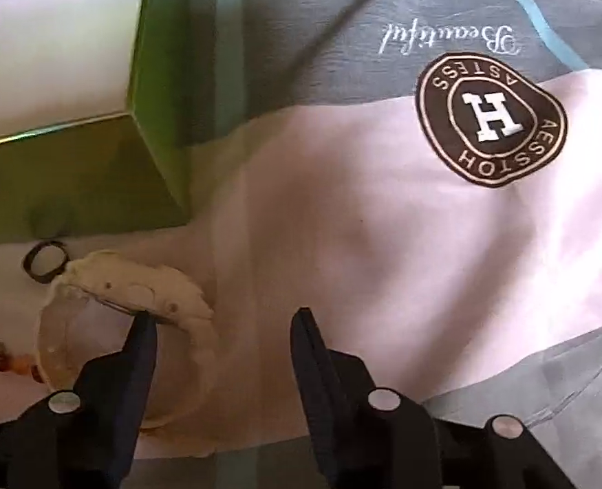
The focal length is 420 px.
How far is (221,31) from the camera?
7.96 inches

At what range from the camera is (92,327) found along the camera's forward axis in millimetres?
134

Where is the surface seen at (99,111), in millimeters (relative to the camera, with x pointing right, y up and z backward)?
(-97, 65, -184)

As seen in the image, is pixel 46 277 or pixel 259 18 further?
pixel 259 18

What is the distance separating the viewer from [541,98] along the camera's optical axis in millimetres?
187

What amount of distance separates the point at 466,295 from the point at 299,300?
0.066 meters

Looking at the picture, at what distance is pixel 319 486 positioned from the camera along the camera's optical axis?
0.133 meters

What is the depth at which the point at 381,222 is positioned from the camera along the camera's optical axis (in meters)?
0.168

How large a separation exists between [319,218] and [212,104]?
2.91 inches

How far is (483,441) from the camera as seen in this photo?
7.6 cm

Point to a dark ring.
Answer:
[45,261]

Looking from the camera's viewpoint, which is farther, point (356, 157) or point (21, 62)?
point (21, 62)

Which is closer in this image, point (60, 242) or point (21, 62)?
point (60, 242)

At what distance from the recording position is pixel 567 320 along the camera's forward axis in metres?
0.153

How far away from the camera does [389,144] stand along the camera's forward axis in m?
0.180

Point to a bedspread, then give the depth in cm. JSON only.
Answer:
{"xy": [473, 247], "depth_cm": 16.4}

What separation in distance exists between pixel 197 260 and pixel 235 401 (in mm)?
56

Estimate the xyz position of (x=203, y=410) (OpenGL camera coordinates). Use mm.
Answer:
(-33, -60, -141)

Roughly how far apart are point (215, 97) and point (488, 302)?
0.150 m
